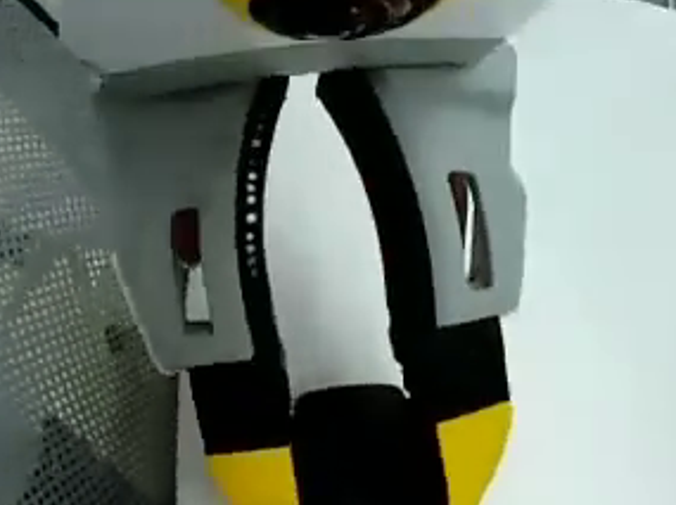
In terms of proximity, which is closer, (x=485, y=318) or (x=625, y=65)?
(x=485, y=318)

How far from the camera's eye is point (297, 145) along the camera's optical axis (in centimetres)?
30.1

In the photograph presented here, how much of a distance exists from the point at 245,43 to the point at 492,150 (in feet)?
0.211

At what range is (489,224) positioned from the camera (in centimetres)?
12.0

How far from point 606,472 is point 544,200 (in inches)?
6.07

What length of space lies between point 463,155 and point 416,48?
0.103ft

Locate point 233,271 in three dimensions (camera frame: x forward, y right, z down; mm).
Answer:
(121, -26, 4)

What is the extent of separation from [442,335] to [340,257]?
0.112m

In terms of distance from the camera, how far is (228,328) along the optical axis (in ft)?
0.403

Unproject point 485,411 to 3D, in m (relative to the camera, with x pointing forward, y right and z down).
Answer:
(0.130, 0.041, 0.044)

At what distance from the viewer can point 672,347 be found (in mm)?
189

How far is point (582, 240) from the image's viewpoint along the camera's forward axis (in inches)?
9.34

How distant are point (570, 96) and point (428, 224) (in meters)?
0.305

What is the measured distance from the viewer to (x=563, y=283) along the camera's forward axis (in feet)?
0.714

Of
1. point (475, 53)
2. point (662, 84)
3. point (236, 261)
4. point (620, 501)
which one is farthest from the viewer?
point (662, 84)

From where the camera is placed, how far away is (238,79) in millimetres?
103

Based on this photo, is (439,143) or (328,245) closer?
(439,143)

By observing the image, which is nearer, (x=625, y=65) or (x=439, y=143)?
(x=439, y=143)

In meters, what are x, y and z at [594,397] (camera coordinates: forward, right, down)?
(0.176, 0.103, 0.056)

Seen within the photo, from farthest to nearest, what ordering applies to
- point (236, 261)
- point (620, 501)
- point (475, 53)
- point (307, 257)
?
point (307, 257) → point (620, 501) → point (236, 261) → point (475, 53)

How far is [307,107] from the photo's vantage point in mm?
334

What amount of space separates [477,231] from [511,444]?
0.091 metres

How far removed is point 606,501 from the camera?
146 mm
